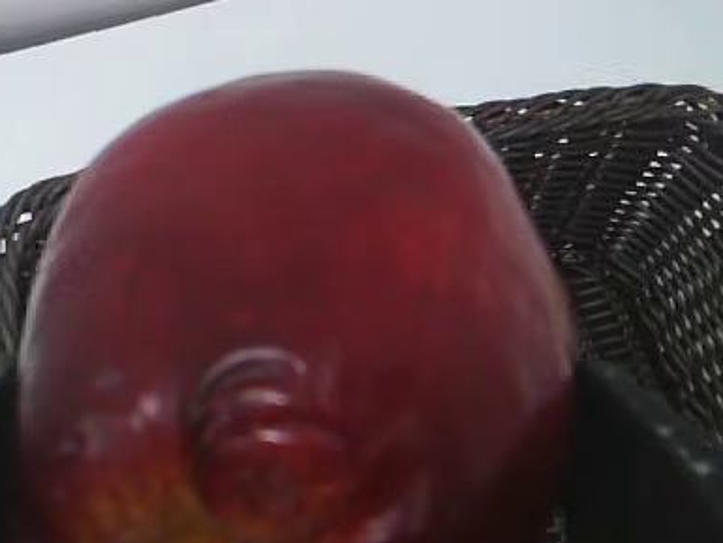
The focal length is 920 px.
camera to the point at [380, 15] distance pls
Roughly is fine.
46cm
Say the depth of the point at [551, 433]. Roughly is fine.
11cm
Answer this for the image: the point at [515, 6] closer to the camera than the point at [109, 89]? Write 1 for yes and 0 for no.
0
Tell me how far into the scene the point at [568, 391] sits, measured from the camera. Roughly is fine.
11cm
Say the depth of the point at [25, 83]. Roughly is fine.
39cm
